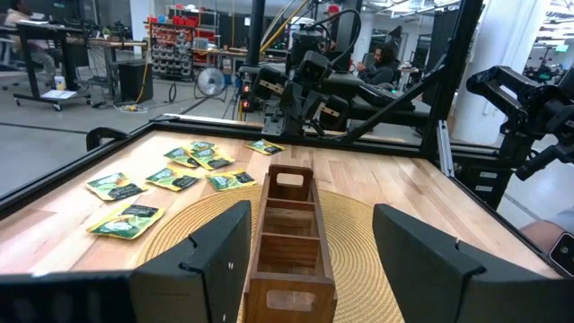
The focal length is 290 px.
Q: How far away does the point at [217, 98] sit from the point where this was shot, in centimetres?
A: 360.3cm
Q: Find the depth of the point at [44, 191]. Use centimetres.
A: 37.1cm
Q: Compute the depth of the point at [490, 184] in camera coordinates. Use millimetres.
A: 728mm
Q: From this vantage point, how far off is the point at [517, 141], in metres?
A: 0.689m
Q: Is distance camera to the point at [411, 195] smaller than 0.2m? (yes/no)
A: no
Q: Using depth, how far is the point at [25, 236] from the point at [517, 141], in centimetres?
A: 92.1cm
